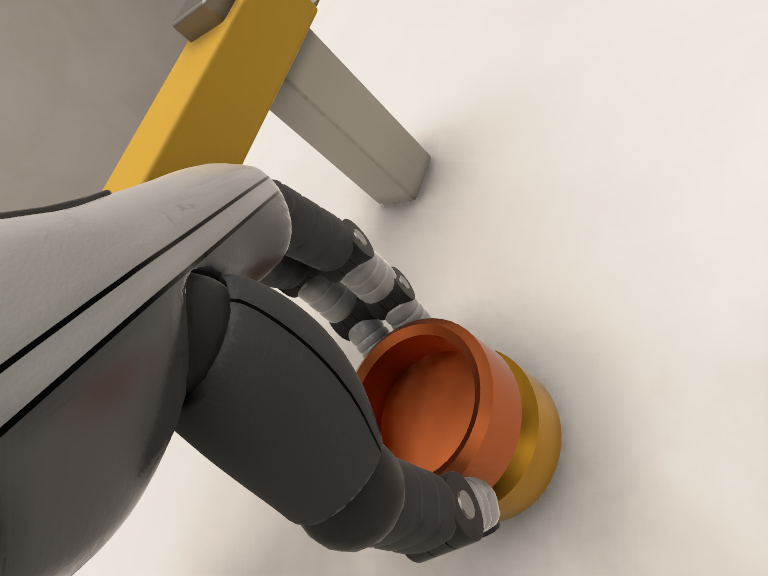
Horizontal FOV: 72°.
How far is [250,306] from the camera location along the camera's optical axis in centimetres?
8.6

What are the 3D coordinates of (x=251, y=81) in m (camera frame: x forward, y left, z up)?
(0.210, 0.053, 0.082)

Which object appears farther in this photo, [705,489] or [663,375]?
[663,375]

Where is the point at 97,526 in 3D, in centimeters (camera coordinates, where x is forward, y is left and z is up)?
(6.3, 3.4, -2.8)

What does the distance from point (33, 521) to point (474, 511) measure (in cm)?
9.9

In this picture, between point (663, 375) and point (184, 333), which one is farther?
point (663, 375)

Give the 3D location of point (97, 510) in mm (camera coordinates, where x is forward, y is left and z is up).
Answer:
(62, 34, -26)

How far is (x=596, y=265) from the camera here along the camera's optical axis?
0.668 ft

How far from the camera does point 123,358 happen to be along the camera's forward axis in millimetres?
64

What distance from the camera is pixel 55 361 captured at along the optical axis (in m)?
0.058

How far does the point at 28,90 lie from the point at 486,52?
116.71 inches

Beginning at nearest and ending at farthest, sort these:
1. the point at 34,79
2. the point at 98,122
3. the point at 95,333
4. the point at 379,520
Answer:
the point at 95,333 → the point at 379,520 → the point at 34,79 → the point at 98,122

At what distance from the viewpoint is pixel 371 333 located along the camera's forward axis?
0.642 feet

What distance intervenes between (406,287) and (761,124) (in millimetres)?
138

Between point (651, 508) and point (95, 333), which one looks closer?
point (95, 333)

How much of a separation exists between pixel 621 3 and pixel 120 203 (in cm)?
26.6

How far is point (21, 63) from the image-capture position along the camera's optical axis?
2.521m

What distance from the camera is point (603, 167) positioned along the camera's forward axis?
0.728 ft

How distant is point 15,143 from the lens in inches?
99.01

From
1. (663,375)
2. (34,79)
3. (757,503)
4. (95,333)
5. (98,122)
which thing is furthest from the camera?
(98,122)

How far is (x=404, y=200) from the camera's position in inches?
11.66

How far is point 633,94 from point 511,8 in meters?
0.125

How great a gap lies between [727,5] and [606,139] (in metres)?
0.071
